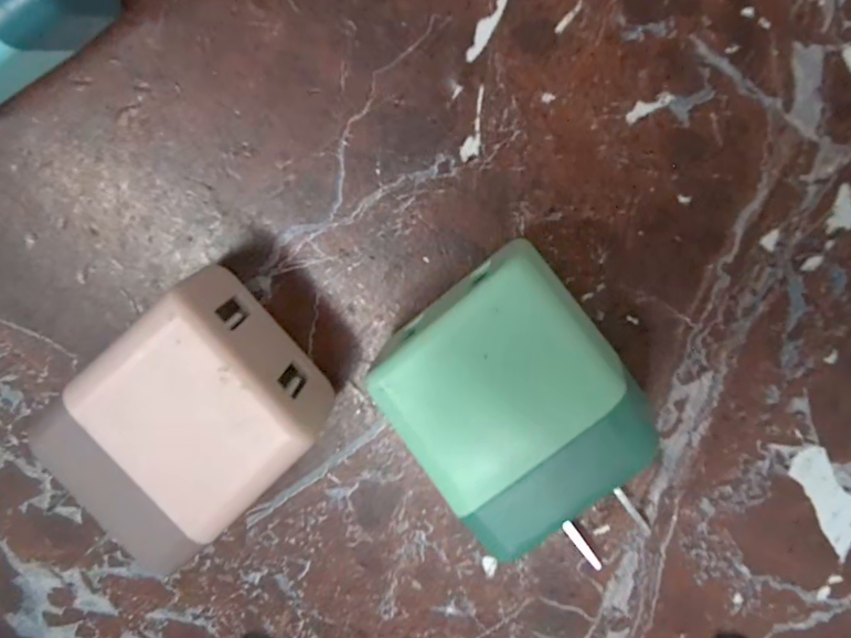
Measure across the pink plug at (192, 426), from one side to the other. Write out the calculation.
Physical span ≈ 4.0 cm
Edge pixels: (115, 342), (258, 498)
Span in pixels = √((258 - 115)² + (498 - 342)²) = 212 px
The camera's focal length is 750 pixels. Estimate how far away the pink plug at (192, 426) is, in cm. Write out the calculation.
Distance = focal length · physical span / span in pixels = 750 · 4.0 / 212 = 14.2 cm
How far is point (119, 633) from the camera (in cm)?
18.8
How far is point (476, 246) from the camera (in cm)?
16.2
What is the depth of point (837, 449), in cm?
16.6
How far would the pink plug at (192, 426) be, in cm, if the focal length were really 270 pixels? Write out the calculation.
Distance = focal length · physical span / span in pixels = 270 · 4.0 / 212 = 5.1 cm
